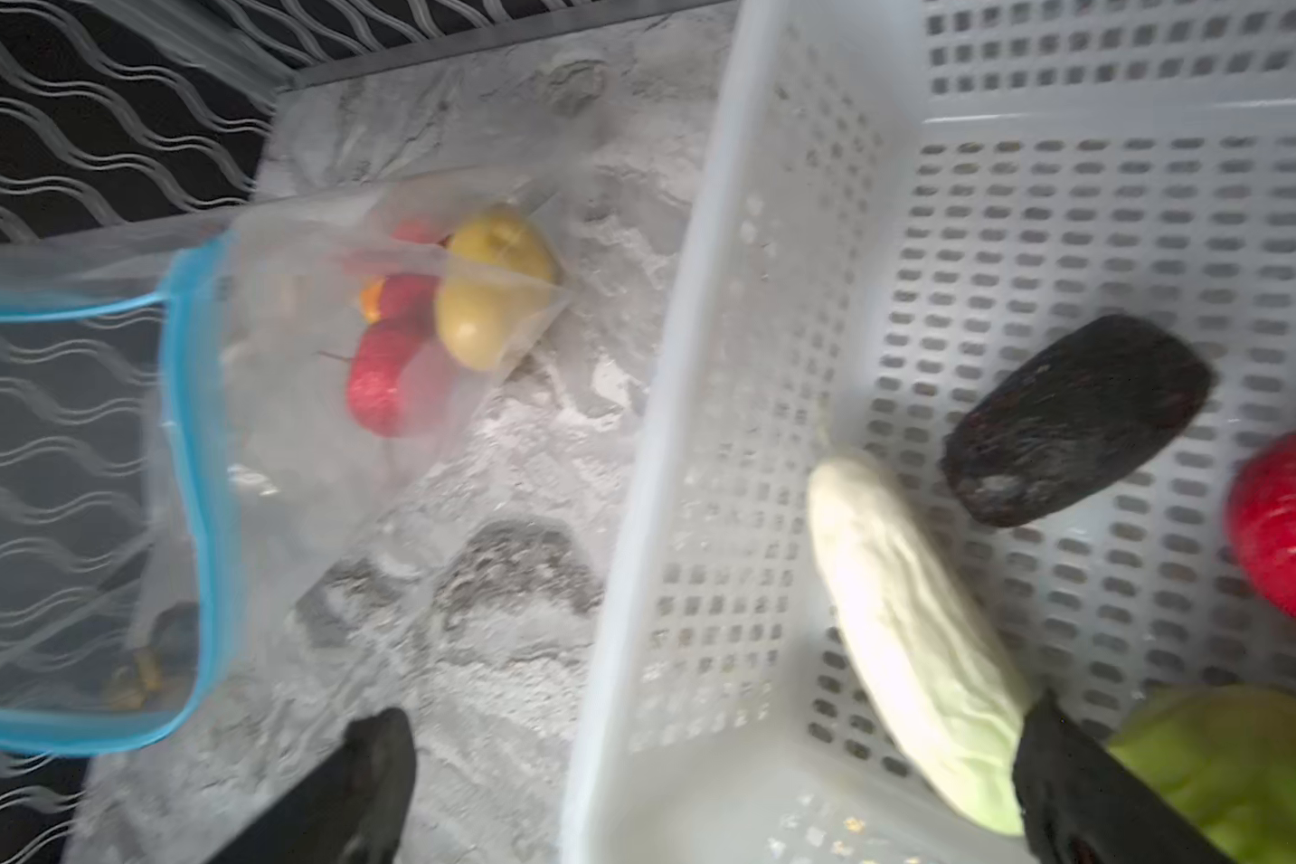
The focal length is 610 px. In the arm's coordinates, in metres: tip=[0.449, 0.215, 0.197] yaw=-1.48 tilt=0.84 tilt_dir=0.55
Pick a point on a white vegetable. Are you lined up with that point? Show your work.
White vegetable: pixel (950, 692)
Where the gripper would land, going straight down: (878, 647)
Error right in the image: about 0.021 m
Error up in the image: about -0.012 m
Image right, in the arm's axes = (cos(yaw), sin(yaw)) = (cos(-1.48), sin(-1.48)) = (0.091, -0.996)
Image up, in the arm's axes = (-sin(yaw), cos(yaw)) = (0.996, 0.091)
Move = error right * image right + error up * image up = 0.021 * (0.091, -0.996) + (-0.012) * (0.996, 0.091) = (-0.010, -0.022) m
New position = tip + move = (0.449, 0.215) + (-0.010, -0.022) = (0.439, 0.193) m
Length of the move = sqrt((-0.010)^2 + (-0.022)^2) = 0.024 m
Lined up (within 0.02 m)? 0.024 >= 0.02, so no
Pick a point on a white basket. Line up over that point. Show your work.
White basket: pixel (1239, 104)
Where the gripper would land, going straight down: (878, 647)
Error right in the image: about 0.139 m
Error up in the image: about 0.179 m
Image right, in the arm's axes = (cos(yaw), sin(yaw)) = (cos(-1.48), sin(-1.48)) = (0.091, -0.996)
Image up, in the arm's axes = (-sin(yaw), cos(yaw)) = (0.996, 0.091)
Move = error right * image right + error up * image up = 0.139 * (0.091, -0.996) + 0.179 * (0.996, 0.091) = (0.191, -0.122) m
New position = tip + move = (0.449, 0.215) + (0.191, -0.122) = (0.640, 0.093) m
Length of the move = sqrt(0.191^2 + (-0.122)^2) = 0.227 m
Already lined up (within 0.02 m)? 0.227 >= 0.02, so no
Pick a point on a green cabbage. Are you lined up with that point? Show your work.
Green cabbage: pixel (1287, 783)
Where the gripper would land, going straight down: (878, 647)
Error right in the image: about 0.095 m
Error up in the image: about -0.020 m
Image right, in the arm's axes = (cos(yaw), sin(yaw)) = (cos(-1.48), sin(-1.48)) = (0.091, -0.996)
Image up, in the arm's axes = (-sin(yaw), cos(yaw)) = (0.996, 0.091)
Move = error right * image right + error up * image up = 0.095 * (0.091, -0.996) + (-0.020) * (0.996, 0.091) = (-0.011, -0.096) m
New position = tip + move = (0.449, 0.215) + (-0.011, -0.096) = (0.438, 0.119) m
Length of the move = sqrt((-0.011)^2 + (-0.096)^2) = 0.097 m
Lined up (within 0.02 m)? 0.097 >= 0.02, so no
